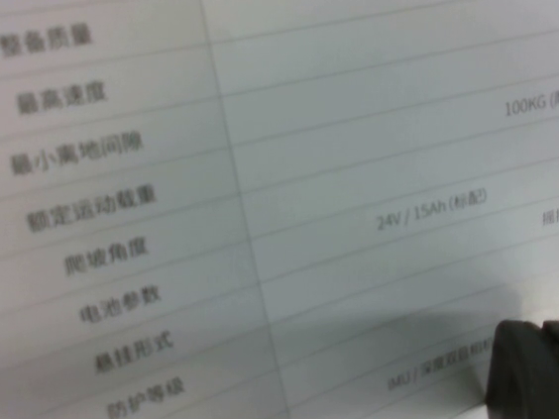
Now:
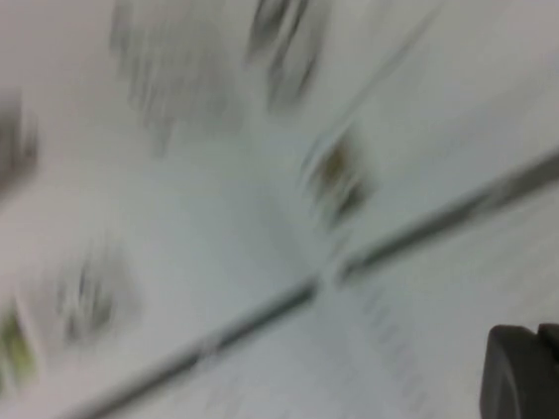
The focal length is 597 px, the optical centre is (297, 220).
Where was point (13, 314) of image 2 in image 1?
out of view
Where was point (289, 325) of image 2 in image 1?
out of view
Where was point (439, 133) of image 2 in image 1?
out of view
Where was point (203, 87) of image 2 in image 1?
out of view
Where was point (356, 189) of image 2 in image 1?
out of view
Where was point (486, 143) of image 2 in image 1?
out of view
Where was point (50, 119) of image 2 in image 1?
out of view
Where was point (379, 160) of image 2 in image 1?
out of view
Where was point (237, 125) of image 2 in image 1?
out of view
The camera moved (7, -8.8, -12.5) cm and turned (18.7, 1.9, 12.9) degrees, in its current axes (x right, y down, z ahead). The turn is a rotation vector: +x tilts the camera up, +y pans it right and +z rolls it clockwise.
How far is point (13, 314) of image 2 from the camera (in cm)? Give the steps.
Match in image 1: out of view, so can't triangulate
Estimated depth ≈ 23.8 cm
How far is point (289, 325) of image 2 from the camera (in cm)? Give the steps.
Match in image 1: out of view, so can't triangulate
Estimated depth ≈ 28.4 cm
